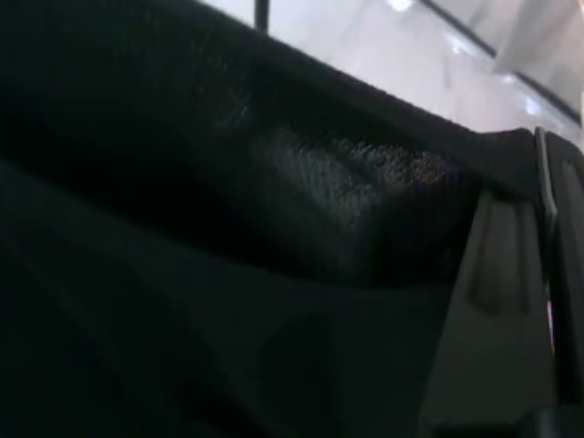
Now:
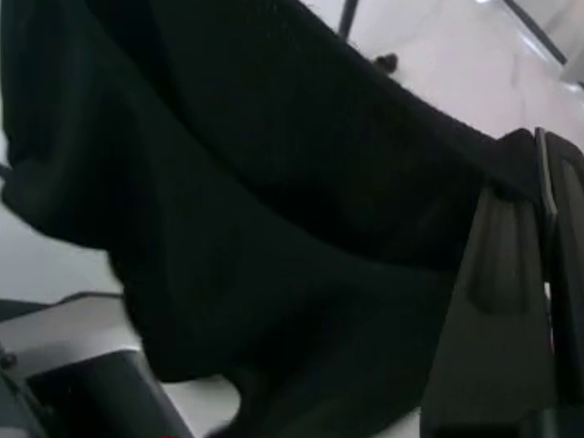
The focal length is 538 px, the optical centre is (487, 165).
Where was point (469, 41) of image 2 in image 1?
[395, 50]
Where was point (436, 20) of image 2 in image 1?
[358, 34]
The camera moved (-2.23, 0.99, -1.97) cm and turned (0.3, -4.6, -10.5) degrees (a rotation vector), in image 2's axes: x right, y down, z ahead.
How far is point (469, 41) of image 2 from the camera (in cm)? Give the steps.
Same point in image 1: (395, 50)
Lens distortion: small
Without the rotation = (395, 50) rotated by (-0.3, 4.6, 10.5) degrees = (461, 43)
Shift in x = 461 − 469 = -8 px, too small to triangulate
Depth ≈ 152.0 cm
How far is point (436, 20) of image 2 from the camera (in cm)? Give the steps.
Same point in image 1: (358, 34)
Lens distortion: small
Without the rotation = (358, 34) rotated by (-0.3, 4.6, 10.5) degrees = (428, 22)
Shift in x = 428 − 436 = -8 px, too small to triangulate
Depth ≈ 151.2 cm
